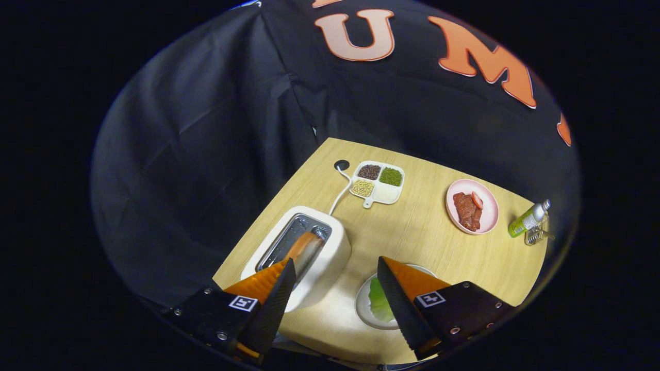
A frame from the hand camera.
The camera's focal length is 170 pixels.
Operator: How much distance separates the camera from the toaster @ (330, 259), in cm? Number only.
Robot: 23.9
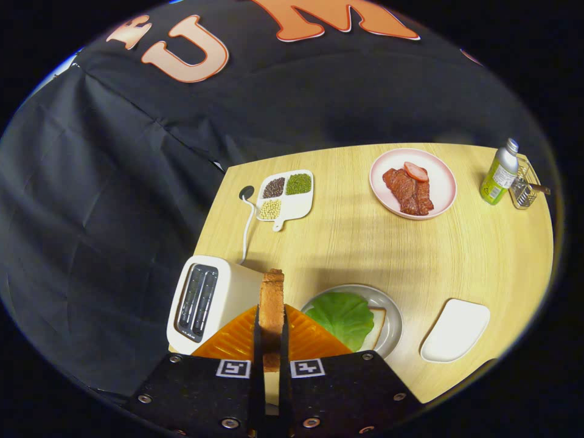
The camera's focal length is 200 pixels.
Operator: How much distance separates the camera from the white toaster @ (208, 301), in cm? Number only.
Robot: 25.4
